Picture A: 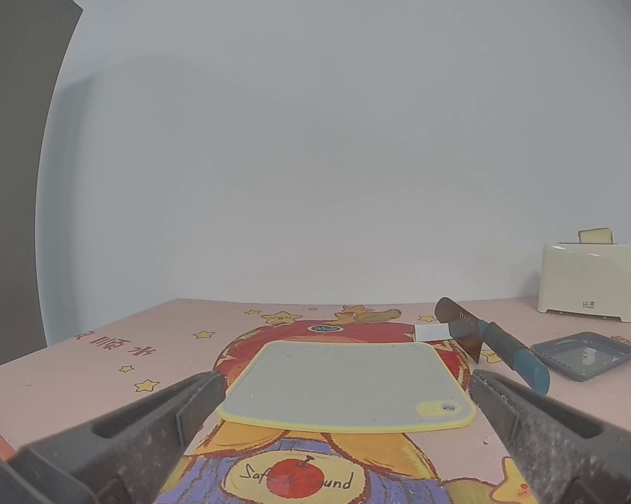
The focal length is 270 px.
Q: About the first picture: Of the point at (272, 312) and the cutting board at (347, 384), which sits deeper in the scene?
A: The point at (272, 312).
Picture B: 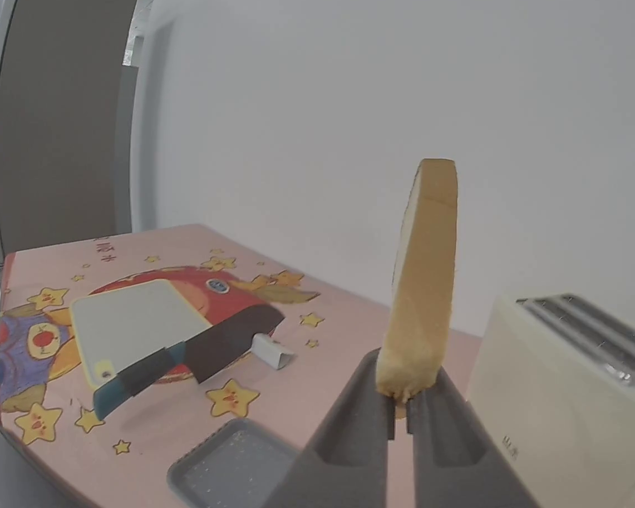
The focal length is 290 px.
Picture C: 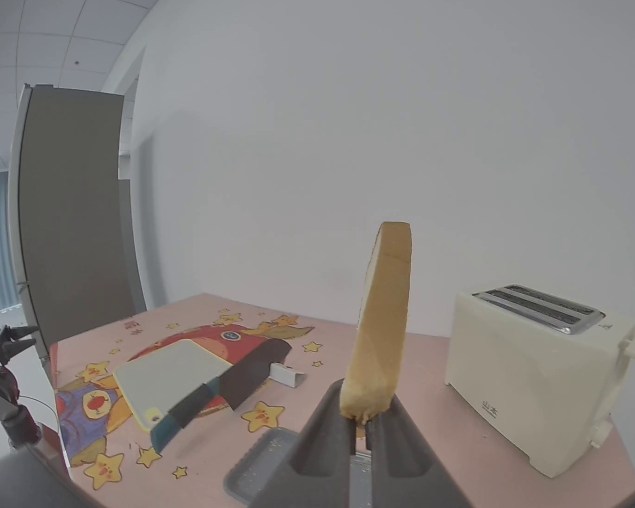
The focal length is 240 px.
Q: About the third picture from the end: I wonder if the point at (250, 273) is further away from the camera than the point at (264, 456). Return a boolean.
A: True
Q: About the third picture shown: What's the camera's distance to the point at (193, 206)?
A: Approx. 907 mm.
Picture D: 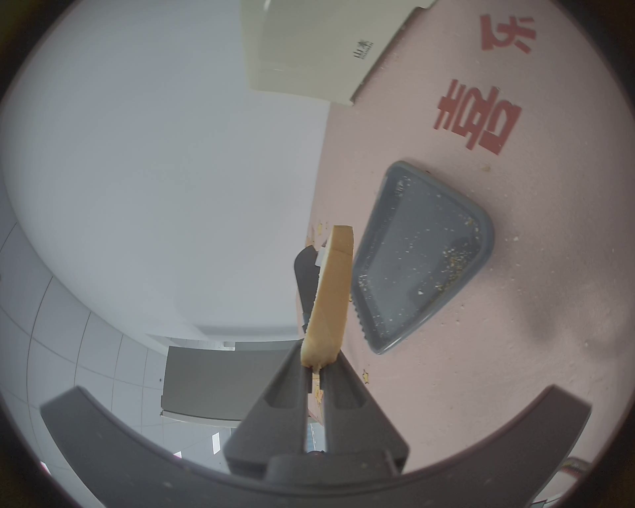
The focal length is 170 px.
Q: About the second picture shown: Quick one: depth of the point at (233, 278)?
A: Approx. 639 mm.
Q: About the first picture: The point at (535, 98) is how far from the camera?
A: Approx. 574 mm.
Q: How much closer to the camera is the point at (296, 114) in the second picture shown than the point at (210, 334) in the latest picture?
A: 695 mm.
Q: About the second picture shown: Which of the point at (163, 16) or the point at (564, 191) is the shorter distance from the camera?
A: The point at (564, 191).
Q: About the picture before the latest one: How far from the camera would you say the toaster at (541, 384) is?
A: Approx. 147 mm.
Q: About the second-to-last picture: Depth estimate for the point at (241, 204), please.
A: Approx. 745 mm.
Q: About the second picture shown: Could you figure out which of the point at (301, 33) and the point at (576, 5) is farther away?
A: The point at (301, 33).
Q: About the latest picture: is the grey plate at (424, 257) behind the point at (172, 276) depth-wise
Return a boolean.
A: False
